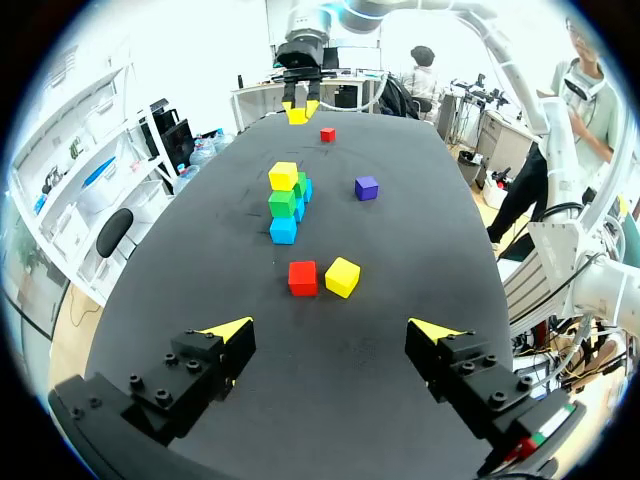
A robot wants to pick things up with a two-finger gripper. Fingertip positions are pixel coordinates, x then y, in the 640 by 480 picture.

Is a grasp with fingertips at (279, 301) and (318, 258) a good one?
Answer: Yes

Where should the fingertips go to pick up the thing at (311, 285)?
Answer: [[284, 298], [324, 267]]

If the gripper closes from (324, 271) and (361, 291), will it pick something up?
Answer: Yes

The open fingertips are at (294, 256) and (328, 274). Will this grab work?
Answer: No

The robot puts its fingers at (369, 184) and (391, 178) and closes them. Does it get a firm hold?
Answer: No

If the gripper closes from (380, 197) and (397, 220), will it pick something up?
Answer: No

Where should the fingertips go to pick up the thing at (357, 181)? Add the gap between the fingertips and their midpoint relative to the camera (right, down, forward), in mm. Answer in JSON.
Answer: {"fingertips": [[351, 195], [378, 189]], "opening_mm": 54, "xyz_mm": [64, -93, 365]}

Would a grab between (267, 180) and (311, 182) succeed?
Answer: Yes

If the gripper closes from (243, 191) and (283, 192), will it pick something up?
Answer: No

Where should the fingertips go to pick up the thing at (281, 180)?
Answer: [[260, 187], [313, 184]]

